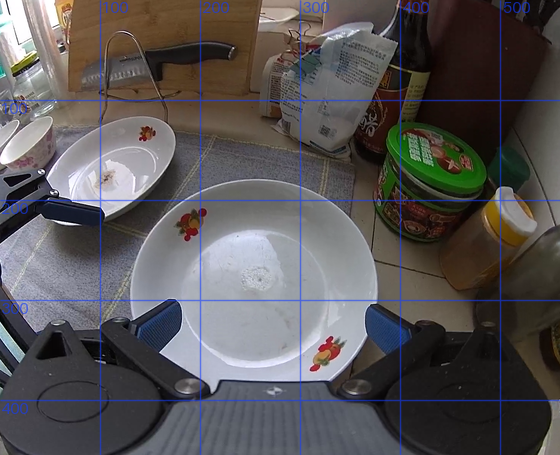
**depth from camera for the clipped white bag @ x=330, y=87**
10.6 inches.

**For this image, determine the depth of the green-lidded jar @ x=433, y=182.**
7.8 inches.

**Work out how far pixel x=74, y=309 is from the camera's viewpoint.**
8.1 inches.

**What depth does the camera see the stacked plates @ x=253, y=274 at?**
9.2 inches.

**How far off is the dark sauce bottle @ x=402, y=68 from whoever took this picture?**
8.7 inches.

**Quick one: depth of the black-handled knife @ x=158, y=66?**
12.0 inches.

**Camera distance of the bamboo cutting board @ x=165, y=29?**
11.2 inches.

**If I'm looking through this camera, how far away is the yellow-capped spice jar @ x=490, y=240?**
7.2 inches.

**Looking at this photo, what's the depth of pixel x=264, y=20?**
12.0 inches.

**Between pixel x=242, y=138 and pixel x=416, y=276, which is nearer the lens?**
Pixel x=416, y=276.

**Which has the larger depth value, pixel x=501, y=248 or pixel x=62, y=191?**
Pixel x=62, y=191.

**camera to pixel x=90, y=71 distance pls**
12.9 inches.

